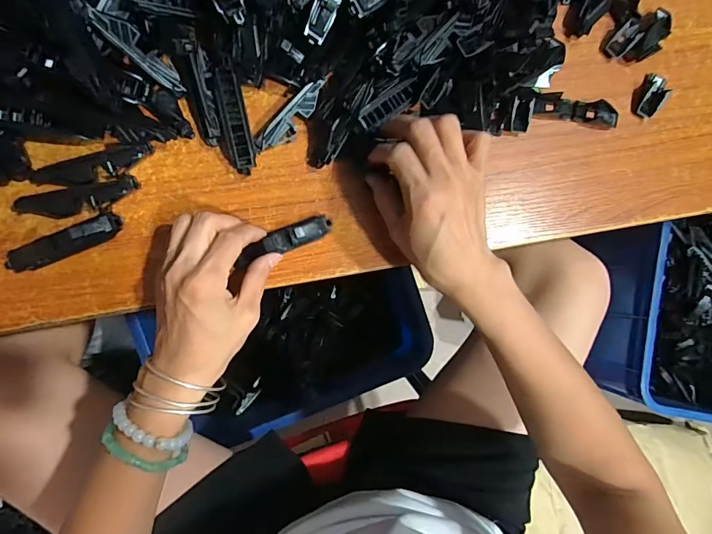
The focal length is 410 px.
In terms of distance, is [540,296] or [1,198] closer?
[1,198]

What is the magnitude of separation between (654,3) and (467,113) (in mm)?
230

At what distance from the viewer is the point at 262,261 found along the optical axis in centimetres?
30.6

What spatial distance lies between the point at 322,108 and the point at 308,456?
16.68 inches

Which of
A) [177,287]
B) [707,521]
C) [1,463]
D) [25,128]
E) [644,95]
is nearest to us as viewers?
[177,287]

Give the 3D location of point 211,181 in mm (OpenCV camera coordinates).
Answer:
(-113, -67, 323)

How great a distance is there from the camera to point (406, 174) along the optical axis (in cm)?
27.0

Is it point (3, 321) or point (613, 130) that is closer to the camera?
point (3, 321)

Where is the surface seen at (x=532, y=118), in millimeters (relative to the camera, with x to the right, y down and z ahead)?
(154, -129, 359)

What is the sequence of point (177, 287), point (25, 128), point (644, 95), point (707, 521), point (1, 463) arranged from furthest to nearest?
point (707, 521) > point (644, 95) > point (1, 463) > point (25, 128) > point (177, 287)

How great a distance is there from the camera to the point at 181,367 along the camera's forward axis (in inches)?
10.57

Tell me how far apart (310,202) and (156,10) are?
0.548 ft

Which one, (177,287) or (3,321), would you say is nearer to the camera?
(177,287)

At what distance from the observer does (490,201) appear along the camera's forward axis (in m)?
0.360

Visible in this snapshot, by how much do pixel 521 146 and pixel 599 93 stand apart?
0.289 ft

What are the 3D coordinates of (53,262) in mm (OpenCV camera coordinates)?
(-221, -3, 302)

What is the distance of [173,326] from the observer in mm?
267

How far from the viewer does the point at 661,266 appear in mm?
714

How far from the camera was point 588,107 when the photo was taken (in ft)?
1.198

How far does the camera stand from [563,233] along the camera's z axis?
364 millimetres

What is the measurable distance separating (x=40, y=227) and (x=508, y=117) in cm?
37.9

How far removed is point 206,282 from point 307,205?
11.1 centimetres

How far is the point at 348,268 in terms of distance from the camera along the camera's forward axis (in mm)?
337
